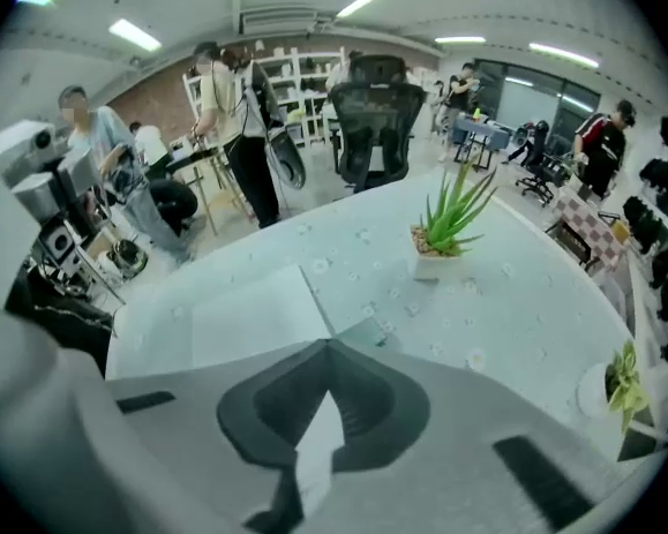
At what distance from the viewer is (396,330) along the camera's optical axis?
0.158 m

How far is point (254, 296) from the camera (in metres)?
0.191

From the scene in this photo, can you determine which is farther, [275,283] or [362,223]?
[362,223]

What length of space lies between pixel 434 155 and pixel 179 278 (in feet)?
11.946

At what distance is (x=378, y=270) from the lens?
202 millimetres

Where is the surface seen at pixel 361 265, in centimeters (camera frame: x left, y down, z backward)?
(-3.3, -0.1, -20.8)

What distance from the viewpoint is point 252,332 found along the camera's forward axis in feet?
0.541

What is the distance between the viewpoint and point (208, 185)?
2.409 m

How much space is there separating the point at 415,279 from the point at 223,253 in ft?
0.904

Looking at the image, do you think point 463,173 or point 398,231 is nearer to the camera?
point 463,173

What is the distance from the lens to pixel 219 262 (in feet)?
0.761

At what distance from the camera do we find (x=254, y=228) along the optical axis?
1.509 metres

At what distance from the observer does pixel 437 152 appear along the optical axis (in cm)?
257.0

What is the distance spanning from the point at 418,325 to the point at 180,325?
272 millimetres

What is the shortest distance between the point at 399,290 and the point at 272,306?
0.140 metres

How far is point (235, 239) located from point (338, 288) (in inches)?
61.38

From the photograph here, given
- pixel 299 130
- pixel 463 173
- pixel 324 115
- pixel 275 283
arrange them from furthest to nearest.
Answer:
pixel 299 130, pixel 324 115, pixel 275 283, pixel 463 173

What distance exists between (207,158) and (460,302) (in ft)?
5.241

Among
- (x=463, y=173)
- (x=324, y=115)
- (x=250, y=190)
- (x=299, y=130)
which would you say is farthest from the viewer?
(x=299, y=130)

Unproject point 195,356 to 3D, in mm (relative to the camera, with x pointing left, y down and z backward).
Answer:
(147, 101, -147)

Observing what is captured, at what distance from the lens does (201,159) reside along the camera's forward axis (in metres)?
0.945

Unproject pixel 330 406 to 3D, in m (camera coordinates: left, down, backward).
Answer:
(0.002, 0.114, -0.122)

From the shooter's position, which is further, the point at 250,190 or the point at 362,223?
the point at 250,190
